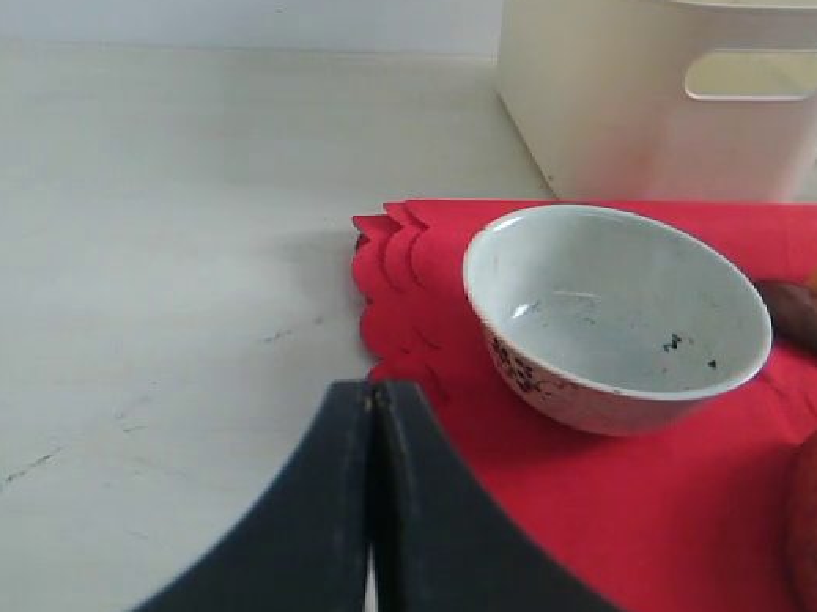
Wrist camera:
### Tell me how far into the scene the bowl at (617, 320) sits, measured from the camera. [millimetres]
It's roughly 370 millimetres from the lens.

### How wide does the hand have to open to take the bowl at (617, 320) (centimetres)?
That'd be about 11.2 centimetres.

